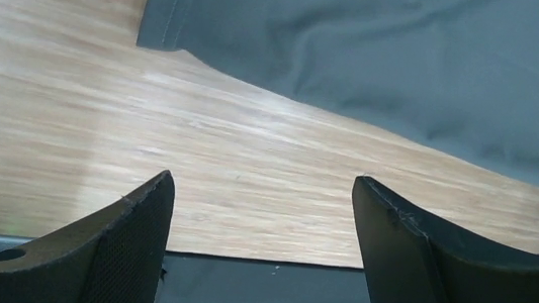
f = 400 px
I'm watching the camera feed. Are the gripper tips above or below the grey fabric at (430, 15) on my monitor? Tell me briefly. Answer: In the photo, the gripper tips are below the grey fabric at (430, 15).
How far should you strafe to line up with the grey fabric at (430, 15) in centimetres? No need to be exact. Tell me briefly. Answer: Just about 10 cm right.
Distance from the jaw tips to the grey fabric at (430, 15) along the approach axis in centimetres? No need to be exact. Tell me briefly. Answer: 13 cm or so.
